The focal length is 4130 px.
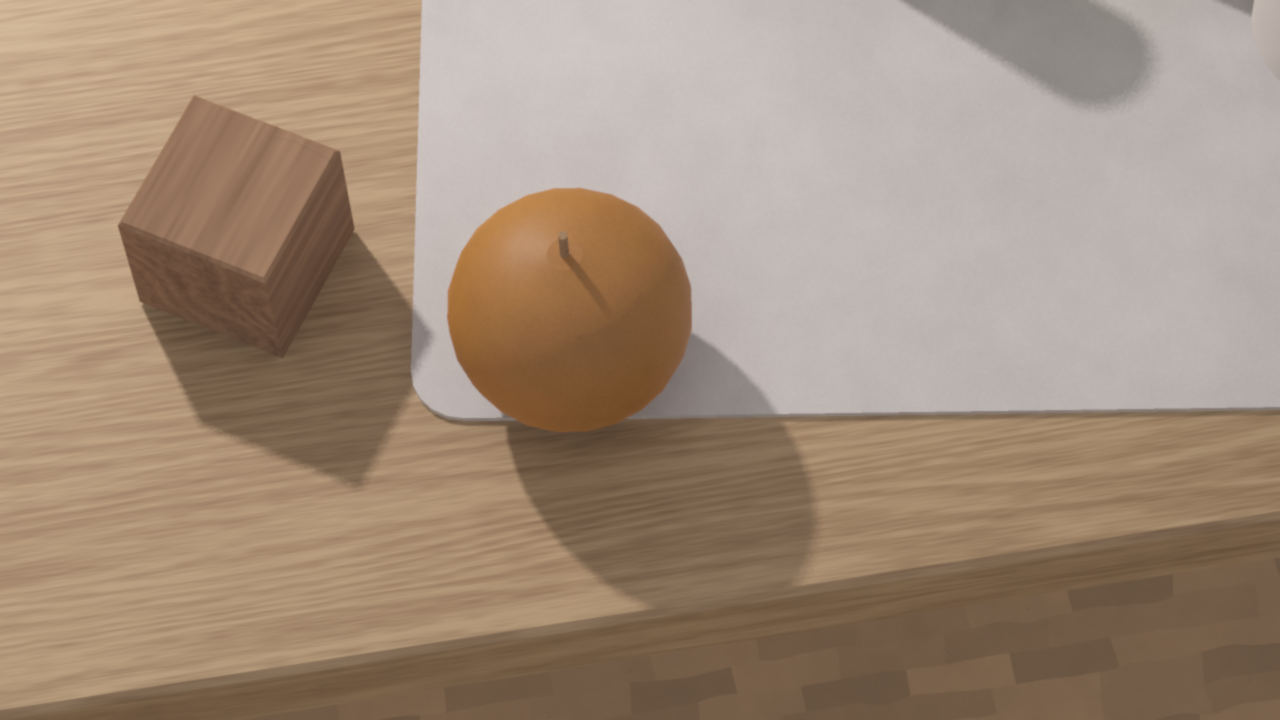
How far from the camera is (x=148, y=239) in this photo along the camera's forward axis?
44.03 inches

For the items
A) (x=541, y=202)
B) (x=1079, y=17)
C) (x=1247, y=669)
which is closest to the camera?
(x=541, y=202)

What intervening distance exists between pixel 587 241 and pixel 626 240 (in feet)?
0.036

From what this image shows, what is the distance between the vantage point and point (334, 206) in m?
1.141

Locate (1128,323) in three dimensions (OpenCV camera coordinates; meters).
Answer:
(0.135, -0.010, 1.143)

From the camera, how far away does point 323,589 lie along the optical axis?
111.5 cm

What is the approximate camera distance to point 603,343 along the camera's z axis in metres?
1.086

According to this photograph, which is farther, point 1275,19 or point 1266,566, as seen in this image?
point 1266,566

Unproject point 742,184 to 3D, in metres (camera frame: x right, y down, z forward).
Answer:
(0.029, -0.050, 1.168)

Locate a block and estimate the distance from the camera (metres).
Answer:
(237, 226), 1.117 metres

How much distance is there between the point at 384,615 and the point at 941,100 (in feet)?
0.725

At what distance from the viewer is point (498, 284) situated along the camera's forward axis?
1091mm

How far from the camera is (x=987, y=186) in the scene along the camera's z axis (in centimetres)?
116.5

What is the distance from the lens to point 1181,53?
1.184 metres

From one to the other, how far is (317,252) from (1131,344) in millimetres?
226

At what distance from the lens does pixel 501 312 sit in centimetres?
108.9

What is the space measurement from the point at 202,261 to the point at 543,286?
9.7cm
